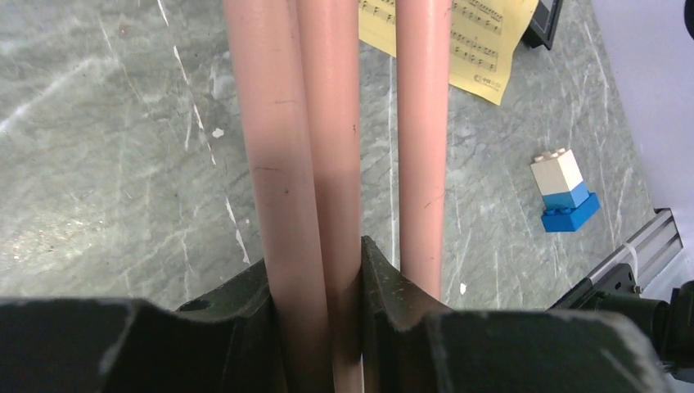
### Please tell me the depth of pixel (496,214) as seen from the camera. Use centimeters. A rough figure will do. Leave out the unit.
36

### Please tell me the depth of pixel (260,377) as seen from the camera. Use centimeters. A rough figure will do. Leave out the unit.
8

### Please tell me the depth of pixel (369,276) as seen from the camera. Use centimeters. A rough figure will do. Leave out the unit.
10

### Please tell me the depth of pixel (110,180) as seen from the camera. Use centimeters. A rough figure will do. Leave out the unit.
20

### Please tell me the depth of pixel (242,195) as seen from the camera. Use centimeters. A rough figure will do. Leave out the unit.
23

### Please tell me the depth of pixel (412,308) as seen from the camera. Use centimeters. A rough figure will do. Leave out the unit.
7

